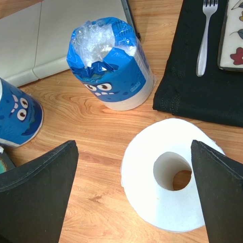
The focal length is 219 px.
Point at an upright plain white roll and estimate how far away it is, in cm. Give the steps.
Position in the image: (144, 177)
Edge pixels: (154, 225), (183, 120)
Span in the image = √((183 − 154)² + (225 − 120)²) = 109 px
Physical span ≈ 10.8 cm
Depth = focal length × physical span / span in the image = 219 × 10.8 / 109 = 21.7 cm
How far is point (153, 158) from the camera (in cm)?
22.6
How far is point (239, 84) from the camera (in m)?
0.332
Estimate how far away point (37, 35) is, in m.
0.526
